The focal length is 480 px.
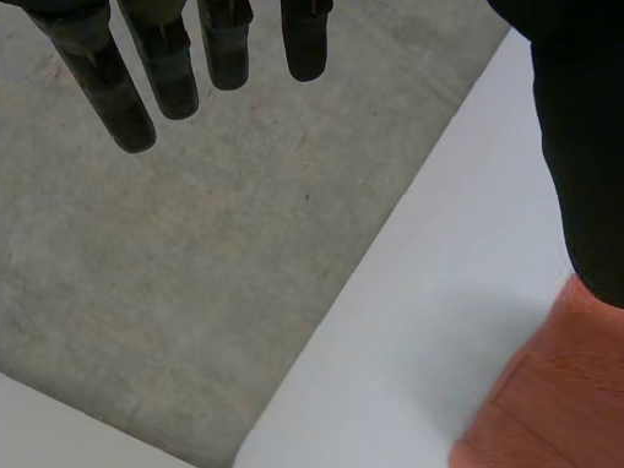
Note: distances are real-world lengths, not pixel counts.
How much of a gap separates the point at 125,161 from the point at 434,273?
36.4 cm

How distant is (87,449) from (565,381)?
48.3cm

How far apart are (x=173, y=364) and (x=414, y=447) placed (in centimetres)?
36.4

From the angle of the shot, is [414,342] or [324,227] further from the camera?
[324,227]

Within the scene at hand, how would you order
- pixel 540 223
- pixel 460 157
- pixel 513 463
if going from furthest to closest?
1. pixel 460 157
2. pixel 540 223
3. pixel 513 463

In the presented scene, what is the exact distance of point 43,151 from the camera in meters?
0.536

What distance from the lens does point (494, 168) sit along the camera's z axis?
437 mm

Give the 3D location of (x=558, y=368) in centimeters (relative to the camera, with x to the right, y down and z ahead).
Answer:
(12.9, 7.1, 24.6)

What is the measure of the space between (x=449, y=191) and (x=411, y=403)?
236 mm

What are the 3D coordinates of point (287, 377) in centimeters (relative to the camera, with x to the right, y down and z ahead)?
(-3.1, 18.1, 59.8)

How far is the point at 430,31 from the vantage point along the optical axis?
1.974ft

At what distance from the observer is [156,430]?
588 millimetres

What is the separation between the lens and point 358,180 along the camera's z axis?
603 mm

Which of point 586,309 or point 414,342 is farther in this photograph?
point 414,342

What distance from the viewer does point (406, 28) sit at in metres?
0.596

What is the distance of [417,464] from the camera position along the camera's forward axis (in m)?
0.295

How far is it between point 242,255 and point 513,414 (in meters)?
0.391

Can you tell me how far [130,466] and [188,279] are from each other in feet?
0.704

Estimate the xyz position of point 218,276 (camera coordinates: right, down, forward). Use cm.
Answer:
(-11.2, 5.2, 58.3)

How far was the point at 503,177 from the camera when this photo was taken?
414 millimetres

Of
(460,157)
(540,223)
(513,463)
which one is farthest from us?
(460,157)

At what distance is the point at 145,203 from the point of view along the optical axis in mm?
560

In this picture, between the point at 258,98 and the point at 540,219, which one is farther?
the point at 258,98
